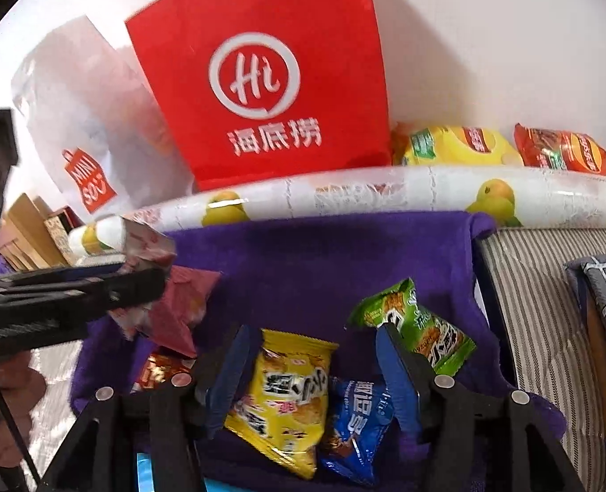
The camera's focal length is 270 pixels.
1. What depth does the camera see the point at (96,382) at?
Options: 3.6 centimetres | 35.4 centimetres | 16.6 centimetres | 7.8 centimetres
16.6 centimetres
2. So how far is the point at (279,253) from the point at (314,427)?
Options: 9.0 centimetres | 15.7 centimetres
15.7 centimetres
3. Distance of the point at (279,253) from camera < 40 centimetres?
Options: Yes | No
Yes
